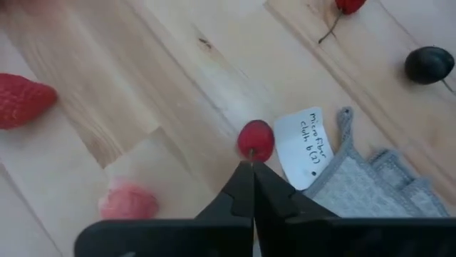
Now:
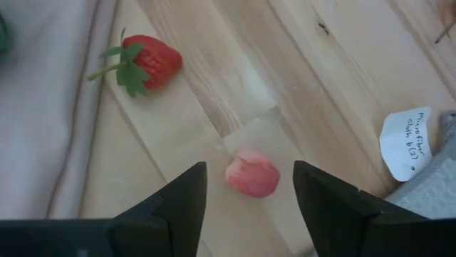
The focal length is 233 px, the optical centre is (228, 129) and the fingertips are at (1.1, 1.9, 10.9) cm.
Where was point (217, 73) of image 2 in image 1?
[96, 101]
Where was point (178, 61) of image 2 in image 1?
[50, 94]
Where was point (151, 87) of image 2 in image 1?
[9, 124]
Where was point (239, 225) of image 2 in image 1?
out of view
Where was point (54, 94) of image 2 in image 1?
out of view
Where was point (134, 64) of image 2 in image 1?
out of view
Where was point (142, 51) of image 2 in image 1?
out of view
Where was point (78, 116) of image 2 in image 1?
out of view
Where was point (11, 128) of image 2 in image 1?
out of view
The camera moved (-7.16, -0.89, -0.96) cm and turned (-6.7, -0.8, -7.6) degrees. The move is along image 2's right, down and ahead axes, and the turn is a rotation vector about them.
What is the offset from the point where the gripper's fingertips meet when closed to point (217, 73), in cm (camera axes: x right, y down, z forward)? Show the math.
Match in image 1: (96, 101)
Lens distortion: small
With the camera's turn undone = (96, 101) rotated by (6.7, 0.8, 7.6) degrees = (104, 56)
Parallax in x = 104 - 217 = -113 px
Pixels from centre = 104 - 228 = -124 px
Depth = (focal length × move right - pixels from centre × move ahead) / parallax = (233 × (-7.16) - (-124) × (-0.96)) / (-113) = (-1668.28 - 119.04) / (-113) = -1787.32 / (-113) = 15.8 cm
Right of the camera = (x - centre x) × depth / focal length = (217 - 228) × 15.8 / 233 = -0.7 cm
Down from the camera = (y - centre y) × depth / focal length = (73 - 129) × 15.8 / 233 = -3.8 cm
Offset = (right, down, depth) - fingertips = (-0.7, -3.8, 15.8) - (1.1, 1.9, 10.9) = (-1.8, -5.7, 4.9) cm
Would the fingertips close on that exact spot? no
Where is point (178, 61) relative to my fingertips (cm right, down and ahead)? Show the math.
Match in image 1: (50, 94)
Lens distortion: small
With the camera's turn undone = (50, 94) rotated by (6.7, 0.8, 7.6) degrees = (58, 42)
Parallax in x = 58 - 178 = -120 px
Pixels from centre = 58 - 228 = -170 px
Depth = (focal length × move right - pixels from centre × move ahead) / parallax = (233 × (-7.16) - (-170) × (-0.96)) / (-120) = (-1668.28 - 163.2) / (-120) = -1831.48 / (-120) = 15.3 cm
Right of the camera = (x - centre x) × depth / focal length = (178 - 228) × 15.3 / 233 = -3.3 cm
Down from the camera = (y - centre y) × depth / focal length = (61 - 129) × 15.3 / 233 = -4.5 cm
Offset = (right, down, depth) - fingertips = (-3.3, -4.5, 15.3) - (1.1, 1.9, 10.9) = (-4.4, -6.4, 4.4) cm
Would the fingertips close on that exact spot? no
